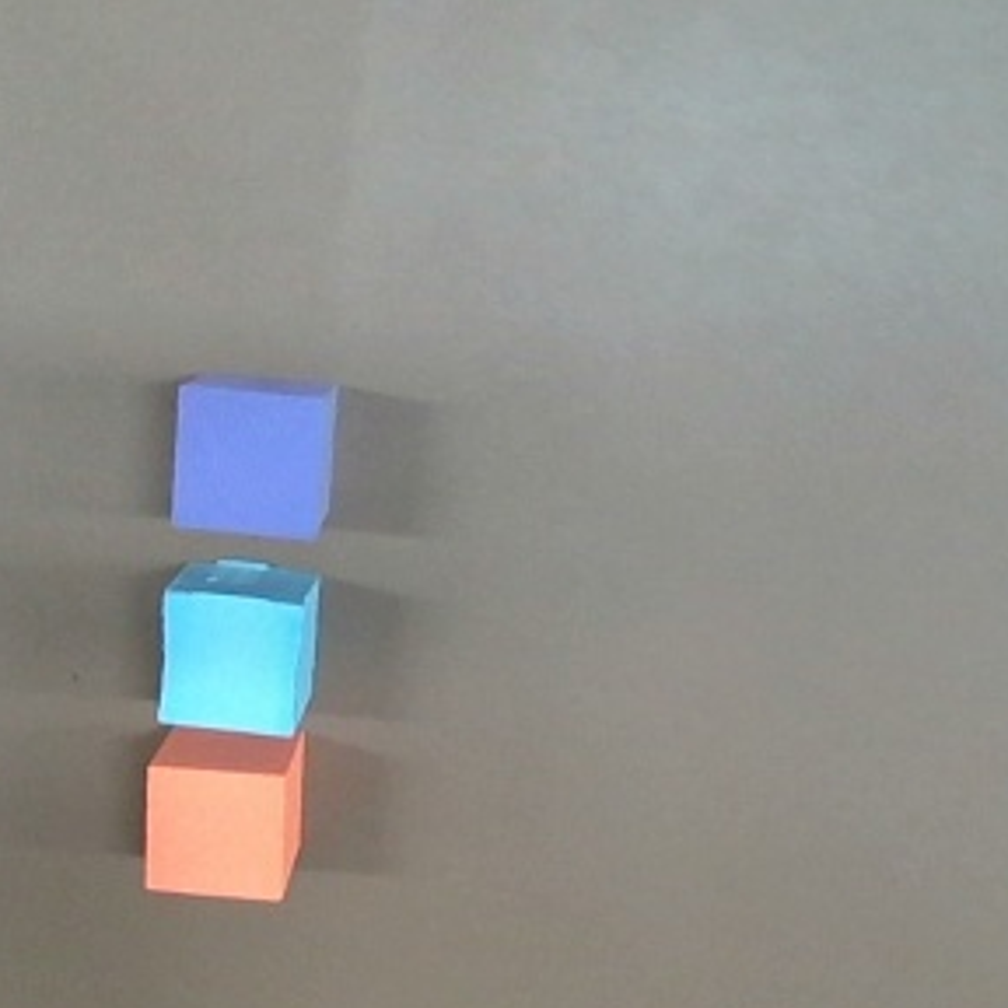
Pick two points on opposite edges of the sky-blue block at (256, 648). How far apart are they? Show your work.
True size ≈ 6.3 cm
Edges: (167, 642), (313, 653)
Size in pixels = √((313 - 167)² + (653 - 642)²) = 146 px
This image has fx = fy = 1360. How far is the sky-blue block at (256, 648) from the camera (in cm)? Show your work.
Distance from the camera = focal length · true size / size in pixels = 1360 · 6.3 / 146 = 58.7 cm
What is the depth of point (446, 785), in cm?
65.2
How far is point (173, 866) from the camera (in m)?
0.608
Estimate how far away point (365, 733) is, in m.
0.649
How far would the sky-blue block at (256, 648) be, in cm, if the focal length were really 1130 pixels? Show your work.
Distance from the camera = focal length · true size / size in pixels = 1130 · 6.3 / 146 = 48.8 cm
